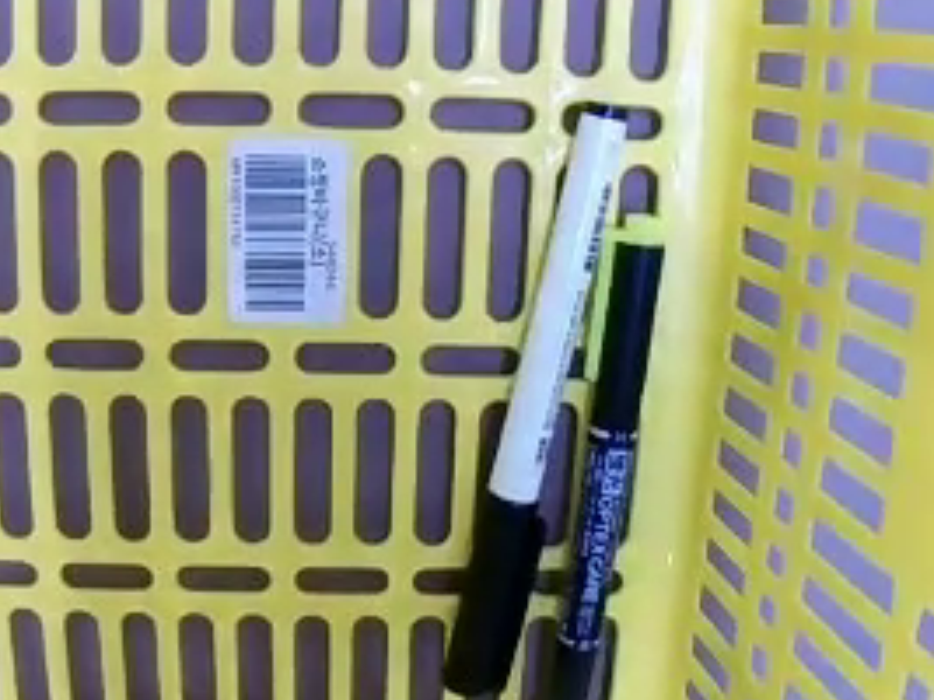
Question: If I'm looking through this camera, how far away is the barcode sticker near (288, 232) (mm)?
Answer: roughly 266 mm

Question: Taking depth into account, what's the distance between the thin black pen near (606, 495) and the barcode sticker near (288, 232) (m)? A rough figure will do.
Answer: roughly 0.09 m

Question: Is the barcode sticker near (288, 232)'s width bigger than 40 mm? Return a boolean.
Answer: false

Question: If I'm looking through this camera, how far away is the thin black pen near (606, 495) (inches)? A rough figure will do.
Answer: roughly 11 in

